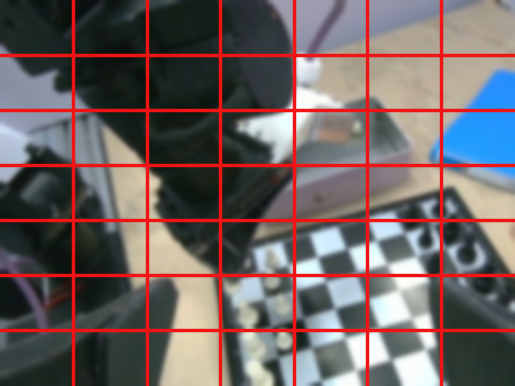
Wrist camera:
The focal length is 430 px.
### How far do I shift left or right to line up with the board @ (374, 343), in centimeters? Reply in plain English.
6.3 centimeters to the right to line up with the board @ (374, 343).

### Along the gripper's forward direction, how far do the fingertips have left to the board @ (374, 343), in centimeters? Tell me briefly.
Around 8.9 centimeters forward.

